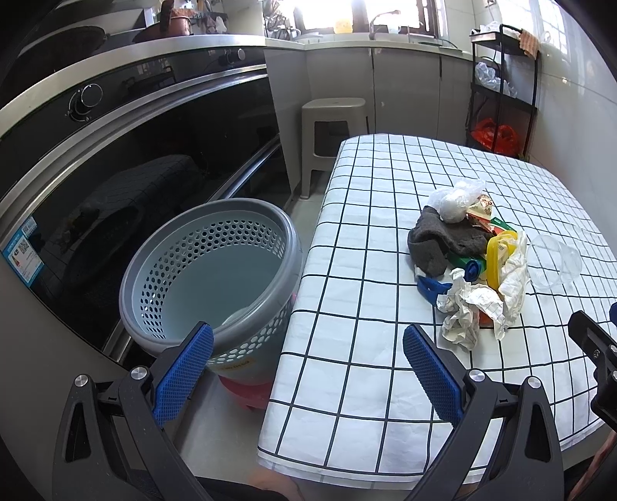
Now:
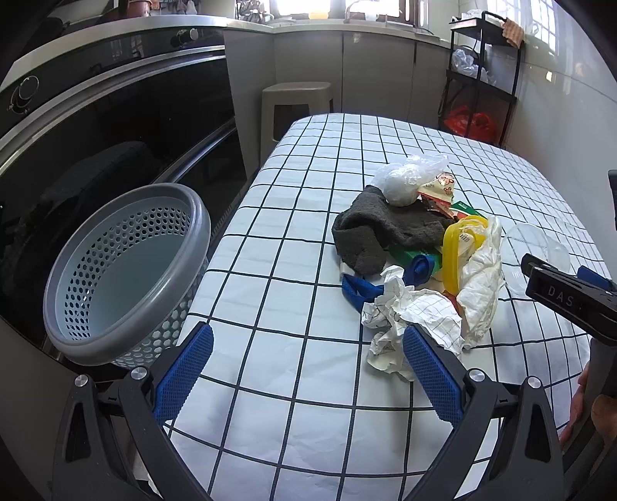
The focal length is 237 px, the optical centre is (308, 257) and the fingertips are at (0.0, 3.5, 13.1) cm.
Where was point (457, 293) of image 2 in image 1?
[498, 286]
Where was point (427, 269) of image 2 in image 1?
[476, 270]
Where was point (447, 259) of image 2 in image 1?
[490, 263]
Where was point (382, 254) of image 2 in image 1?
[444, 261]
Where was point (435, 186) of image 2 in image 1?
[478, 207]
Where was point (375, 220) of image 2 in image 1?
[439, 235]
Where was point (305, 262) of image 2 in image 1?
[386, 267]
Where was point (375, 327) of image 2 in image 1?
[446, 312]
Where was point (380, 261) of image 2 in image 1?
[443, 266]
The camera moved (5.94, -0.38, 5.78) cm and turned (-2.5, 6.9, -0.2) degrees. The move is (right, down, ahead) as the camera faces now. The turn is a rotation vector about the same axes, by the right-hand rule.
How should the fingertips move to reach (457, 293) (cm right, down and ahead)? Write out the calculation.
Same point in image 1: (498, 286)
Lens distortion: too large to triangulate
Depth by eye ≈ 14.8 cm
Right of the camera ≈ 10.9 cm
Down from the camera ≈ 2.6 cm
From the fingertips = (right, down, depth) - fingertips = (10.9, 2.6, 14.8) - (0.0, 3.5, 13.1) = (10.9, -0.9, 1.7) cm
Would closing now pinch that exact spot? no
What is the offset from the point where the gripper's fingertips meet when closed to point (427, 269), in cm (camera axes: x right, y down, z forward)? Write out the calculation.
Same point in image 1: (476, 270)
Lens distortion: too large to triangulate
Depth by eye ≈ 15.9 cm
Right of the camera ≈ 8.7 cm
Down from the camera ≈ 0.8 cm
From the fingertips = (right, down, depth) - fingertips = (8.7, 0.8, 15.9) - (0.0, 3.5, 13.1) = (8.7, -2.7, 2.8) cm
Would closing now pinch that exact spot? no
